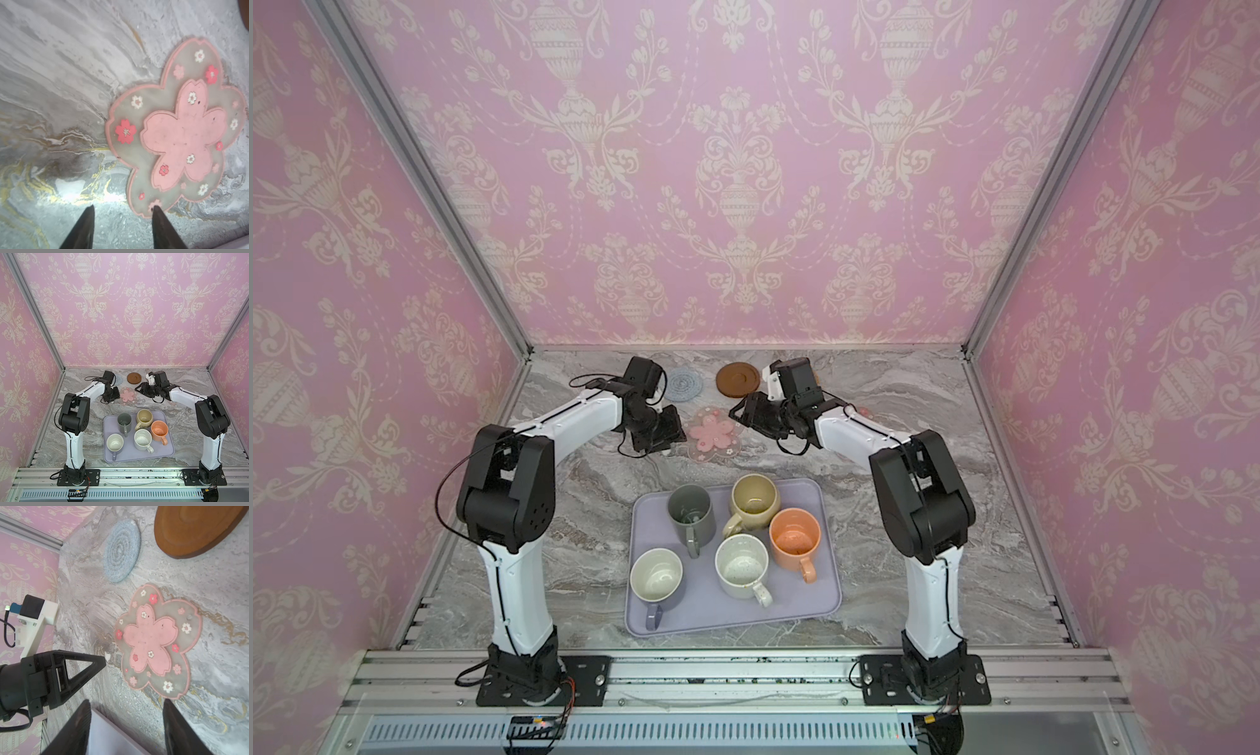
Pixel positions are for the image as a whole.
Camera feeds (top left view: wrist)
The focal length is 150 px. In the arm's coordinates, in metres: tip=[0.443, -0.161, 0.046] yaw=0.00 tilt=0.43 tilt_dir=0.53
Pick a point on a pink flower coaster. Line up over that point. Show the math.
Pink flower coaster: at (177, 132)
Going straight down, the gripper lands at: (107, 185)
Offset right in the picture ≈ 0.067 m
Offset up in the picture ≈ 0.036 m
Picture right, in the arm's axes = (cos(yaw), sin(yaw)) = (cos(0.00), sin(0.00)) = (1.000, 0.000)
Picture up, in the arm's axes = (-sin(yaw), cos(yaw)) = (0.000, 1.000)
Move = offset right × picture right + offset up × picture up = 0.067 × (1.000, 0.000) + 0.036 × (0.000, 1.000) = (0.067, 0.036) m
New position = tip + move = (0.443, -0.161) + (0.067, 0.036) = (0.510, -0.125) m
Distance to move = √(0.067² + 0.036²) = 0.076 m
Lined up already (within 0.02 m)? 0.076 ≥ 0.02, so no
